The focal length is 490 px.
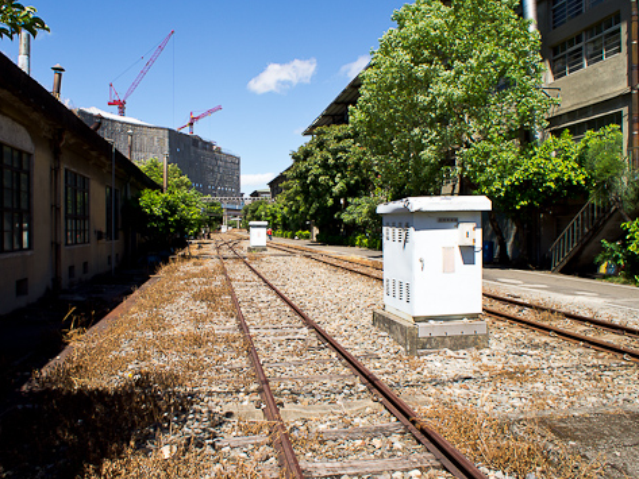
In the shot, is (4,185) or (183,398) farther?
(4,185)

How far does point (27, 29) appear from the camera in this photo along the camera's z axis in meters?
3.18

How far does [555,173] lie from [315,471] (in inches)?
676

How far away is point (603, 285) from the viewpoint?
599 inches

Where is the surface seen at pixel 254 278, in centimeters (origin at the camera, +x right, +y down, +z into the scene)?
(-218, 130, 1618)

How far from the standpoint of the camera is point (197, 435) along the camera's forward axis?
160 inches

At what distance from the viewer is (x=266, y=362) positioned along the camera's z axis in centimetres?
626

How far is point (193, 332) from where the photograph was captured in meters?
7.84

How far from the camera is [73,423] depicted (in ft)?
13.7

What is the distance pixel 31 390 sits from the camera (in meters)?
5.05

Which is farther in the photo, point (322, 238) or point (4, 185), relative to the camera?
point (322, 238)

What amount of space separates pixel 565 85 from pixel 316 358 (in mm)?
20037

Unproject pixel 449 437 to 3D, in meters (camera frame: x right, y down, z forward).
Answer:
(1.01, 1.57, 4.02)

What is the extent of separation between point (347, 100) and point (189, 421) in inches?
1817

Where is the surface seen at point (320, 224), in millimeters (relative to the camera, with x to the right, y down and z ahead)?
(4, -1381, 45701)

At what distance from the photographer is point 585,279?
16.8m

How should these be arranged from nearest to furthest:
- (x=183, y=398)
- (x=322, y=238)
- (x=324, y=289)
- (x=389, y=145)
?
(x=183, y=398) < (x=324, y=289) < (x=389, y=145) < (x=322, y=238)

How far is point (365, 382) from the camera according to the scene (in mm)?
5487

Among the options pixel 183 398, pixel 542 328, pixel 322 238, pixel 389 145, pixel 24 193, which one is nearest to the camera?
pixel 183 398

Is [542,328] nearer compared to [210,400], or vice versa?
[210,400]

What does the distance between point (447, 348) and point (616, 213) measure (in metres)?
11.8

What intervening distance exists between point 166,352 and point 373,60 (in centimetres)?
1917

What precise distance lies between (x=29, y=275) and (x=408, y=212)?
27.0 ft
